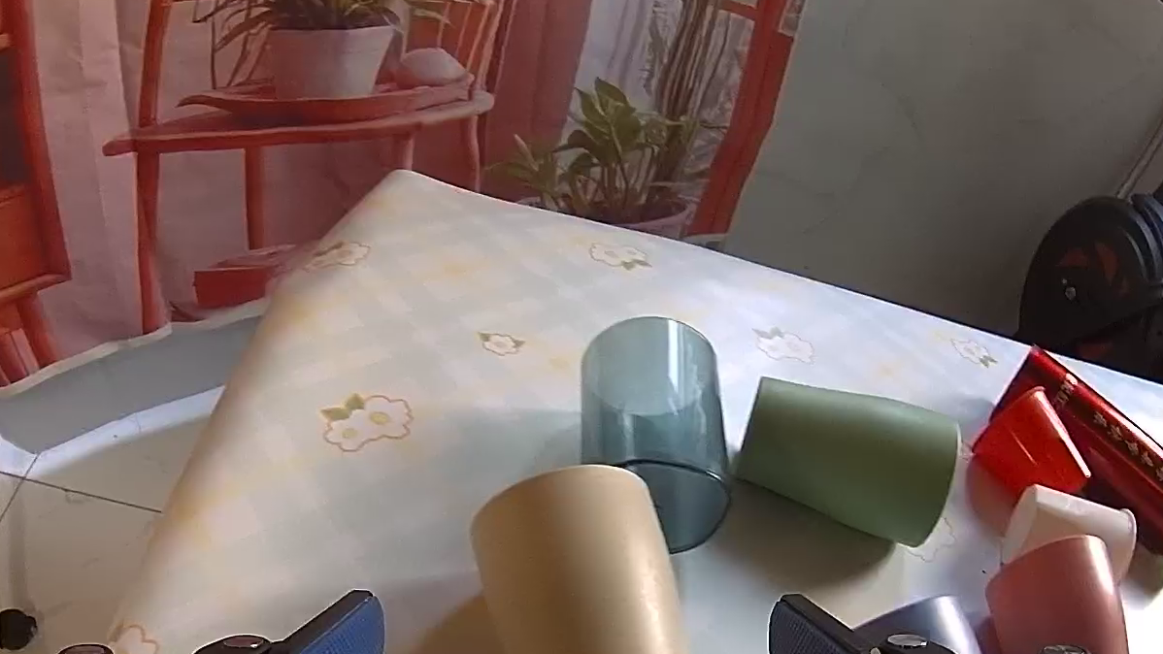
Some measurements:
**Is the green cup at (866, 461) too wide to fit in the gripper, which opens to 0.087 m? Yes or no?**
no

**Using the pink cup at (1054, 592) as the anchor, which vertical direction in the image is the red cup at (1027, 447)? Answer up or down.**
up

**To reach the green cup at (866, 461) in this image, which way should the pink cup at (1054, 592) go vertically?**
up

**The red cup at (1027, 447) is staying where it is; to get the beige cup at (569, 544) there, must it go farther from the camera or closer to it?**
farther

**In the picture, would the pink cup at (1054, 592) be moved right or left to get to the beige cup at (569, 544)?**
left

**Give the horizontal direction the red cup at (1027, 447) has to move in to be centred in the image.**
left

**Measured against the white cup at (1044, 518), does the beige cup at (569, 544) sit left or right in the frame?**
left

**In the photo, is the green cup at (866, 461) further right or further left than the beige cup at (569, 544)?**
right

